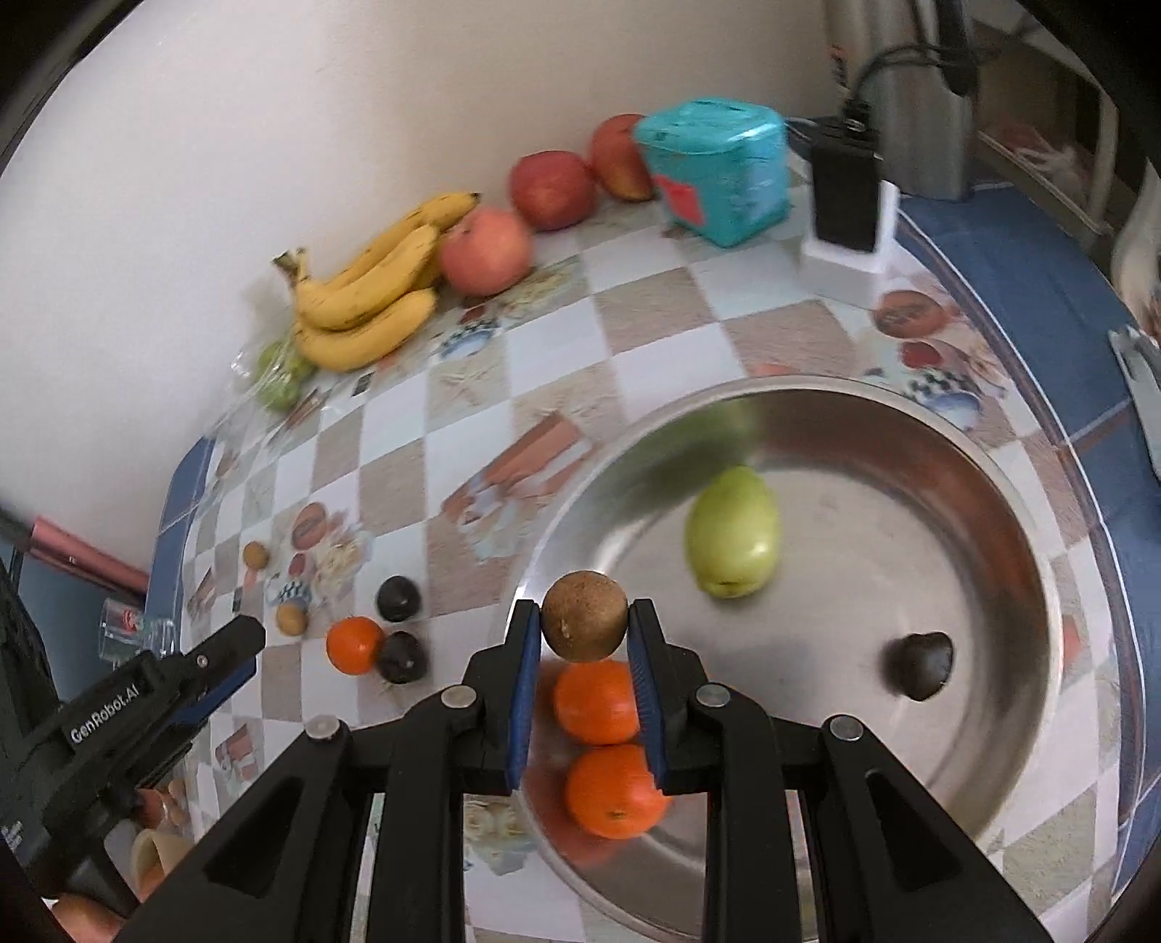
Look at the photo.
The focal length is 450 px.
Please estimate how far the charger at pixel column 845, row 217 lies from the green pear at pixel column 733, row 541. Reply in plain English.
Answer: The distance separating the charger at pixel column 845, row 217 and the green pear at pixel column 733, row 541 is roughly 17.8 centimetres.
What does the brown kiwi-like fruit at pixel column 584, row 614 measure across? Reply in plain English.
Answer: The brown kiwi-like fruit at pixel column 584, row 614 is approximately 2.2 centimetres in width.
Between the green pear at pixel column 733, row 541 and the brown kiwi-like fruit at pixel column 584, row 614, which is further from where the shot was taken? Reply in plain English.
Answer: Between the brown kiwi-like fruit at pixel column 584, row 614 and the green pear at pixel column 733, row 541, the one lying at greater depth is the green pear.
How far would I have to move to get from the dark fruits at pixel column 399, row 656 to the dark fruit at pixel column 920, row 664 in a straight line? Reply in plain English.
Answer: The dark fruits at pixel column 399, row 656 and the dark fruit at pixel column 920, row 664 are 23.4 centimetres apart.
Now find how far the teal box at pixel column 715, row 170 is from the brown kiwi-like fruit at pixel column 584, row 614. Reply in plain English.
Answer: The distance of the brown kiwi-like fruit at pixel column 584, row 614 from the teal box at pixel column 715, row 170 is about 24.4 centimetres.
